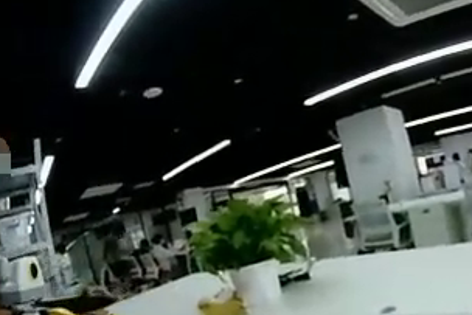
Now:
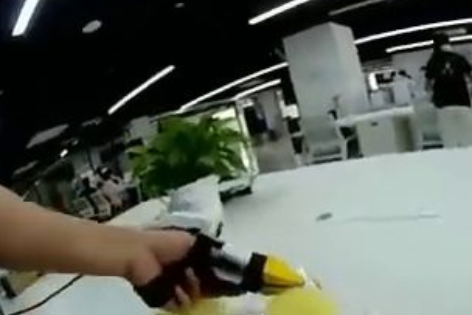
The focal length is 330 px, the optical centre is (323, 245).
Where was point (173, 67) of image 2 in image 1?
[229, 142]
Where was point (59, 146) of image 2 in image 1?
[112, 203]
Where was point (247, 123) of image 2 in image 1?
[299, 203]
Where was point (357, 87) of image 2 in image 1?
[408, 172]
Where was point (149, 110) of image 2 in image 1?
[203, 183]
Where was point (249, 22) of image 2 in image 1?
[304, 103]
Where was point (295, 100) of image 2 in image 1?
[347, 182]
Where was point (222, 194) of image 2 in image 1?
[281, 278]
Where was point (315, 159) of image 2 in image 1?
[367, 244]
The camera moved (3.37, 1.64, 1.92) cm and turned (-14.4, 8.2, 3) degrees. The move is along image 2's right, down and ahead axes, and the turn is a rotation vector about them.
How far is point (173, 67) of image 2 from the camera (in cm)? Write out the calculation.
In image 1: (229, 142)
Lens distortion: too large to triangulate
Depth ≈ 437.9 cm
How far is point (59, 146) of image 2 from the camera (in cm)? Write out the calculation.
In image 1: (112, 203)
Lens distortion: too large to triangulate
Depth ≈ 400.3 cm
